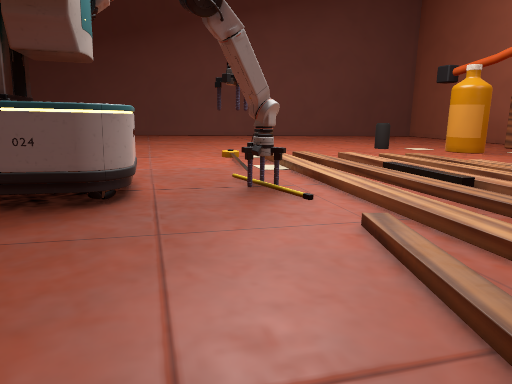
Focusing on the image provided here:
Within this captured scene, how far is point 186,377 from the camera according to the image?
351mm

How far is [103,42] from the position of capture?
4019 mm

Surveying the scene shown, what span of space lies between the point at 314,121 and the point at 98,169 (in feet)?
13.388

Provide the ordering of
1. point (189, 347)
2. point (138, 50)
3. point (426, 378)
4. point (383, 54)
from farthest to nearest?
point (383, 54), point (138, 50), point (189, 347), point (426, 378)

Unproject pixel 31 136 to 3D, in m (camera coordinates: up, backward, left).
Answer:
(0.133, -0.924, 0.538)

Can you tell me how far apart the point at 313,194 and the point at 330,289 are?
0.673 meters

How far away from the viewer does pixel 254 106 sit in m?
1.232

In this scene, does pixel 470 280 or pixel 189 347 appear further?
pixel 470 280

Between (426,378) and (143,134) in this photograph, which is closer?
(426,378)

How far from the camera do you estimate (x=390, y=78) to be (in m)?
4.991

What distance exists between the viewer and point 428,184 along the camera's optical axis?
1216 millimetres

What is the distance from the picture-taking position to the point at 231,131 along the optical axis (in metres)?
4.561

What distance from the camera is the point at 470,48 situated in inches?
165.50

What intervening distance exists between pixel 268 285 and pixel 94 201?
26.89 inches

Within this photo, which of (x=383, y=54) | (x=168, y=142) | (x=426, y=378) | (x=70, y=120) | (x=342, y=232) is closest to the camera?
(x=426, y=378)

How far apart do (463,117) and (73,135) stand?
263.2 centimetres

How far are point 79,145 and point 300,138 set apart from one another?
3485mm

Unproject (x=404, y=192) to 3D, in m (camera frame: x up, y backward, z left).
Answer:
(-0.001, -1.060, -0.408)

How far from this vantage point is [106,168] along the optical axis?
1.001 m

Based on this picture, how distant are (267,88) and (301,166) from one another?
0.460 m

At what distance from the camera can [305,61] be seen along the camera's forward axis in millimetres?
4642

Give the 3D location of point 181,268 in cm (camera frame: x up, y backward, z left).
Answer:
(-11.9, -60.0, 11.6)

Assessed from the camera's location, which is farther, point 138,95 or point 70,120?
point 138,95
